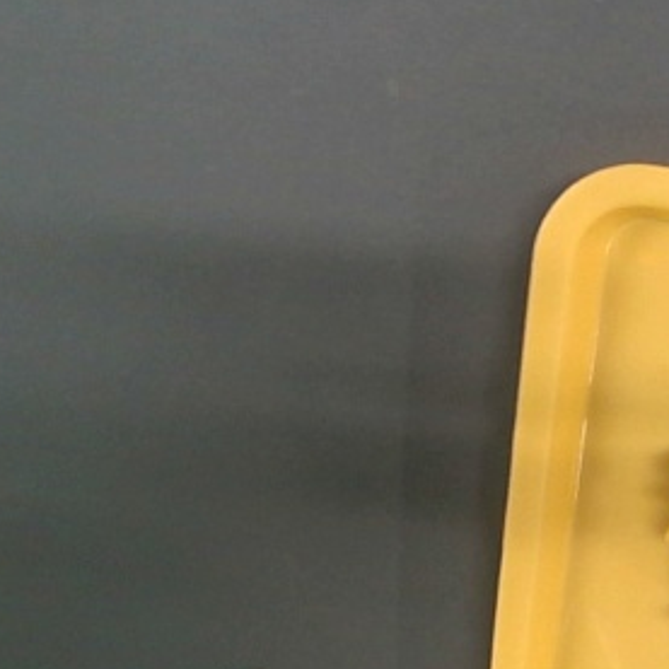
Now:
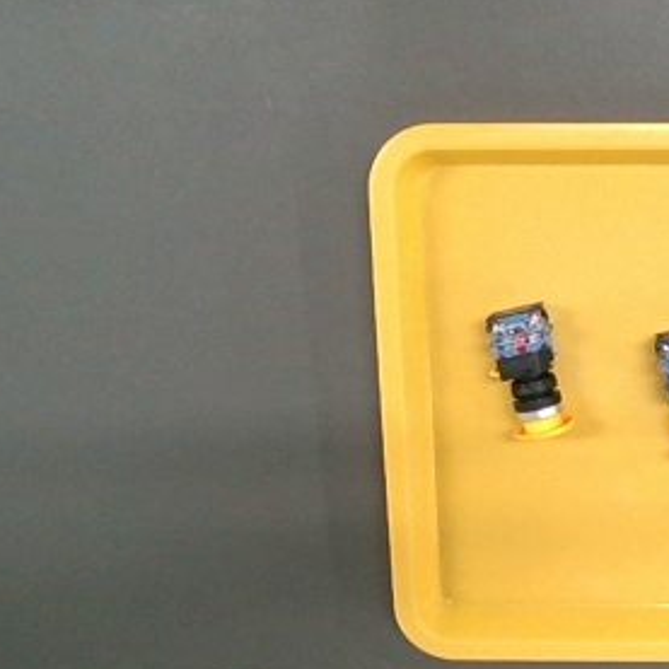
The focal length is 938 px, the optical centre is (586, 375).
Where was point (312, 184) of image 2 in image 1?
[442, 218]
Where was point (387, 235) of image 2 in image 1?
[552, 323]
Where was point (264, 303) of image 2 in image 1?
[347, 376]
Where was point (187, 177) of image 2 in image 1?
[256, 180]
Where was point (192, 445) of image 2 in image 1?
[221, 550]
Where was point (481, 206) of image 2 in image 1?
out of view
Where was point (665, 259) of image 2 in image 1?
out of view
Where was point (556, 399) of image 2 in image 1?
out of view
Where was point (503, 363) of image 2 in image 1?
out of view
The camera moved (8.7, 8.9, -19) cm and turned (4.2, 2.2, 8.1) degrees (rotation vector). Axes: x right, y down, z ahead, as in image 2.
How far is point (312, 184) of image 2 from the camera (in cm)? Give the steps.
Match in image 1: (442, 218)
Lens distortion: small
Without the rotation = (442, 218) rotated by (-4.2, -2.2, -8.1) degrees = (391, 311)
Parallax in y = 311 − 184 = 127 px
Pixels from centre = 311 − 375 = -64 px
Depth = (focal length × move down − pixels from centre × move ahead) ÷ parallax = (938 × 8.9 − (-64) × (-19)) ÷ 127 = (8348.2 − 1216) ÷ 127 = 7132.2 ÷ 127 = 56.2 cm
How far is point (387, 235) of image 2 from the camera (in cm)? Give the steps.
Match in image 1: (552, 323)
Lens distortion: small
Without the rotation = (552, 323) rotated by (-4.2, -2.2, -8.1) degrees = (514, 399)
Parallax in y = 399 − 235 = 164 px
Pixels from centre = 399 − 375 = 24 px
Depth = (focal length × move down − pixels from centre × move ahead) ÷ parallax = (938 × 8.9 − 24 × (-19)) ÷ 164 = (8348.2 − (-456)) ÷ 164 = 8804.2 ÷ 164 = 53.7 cm
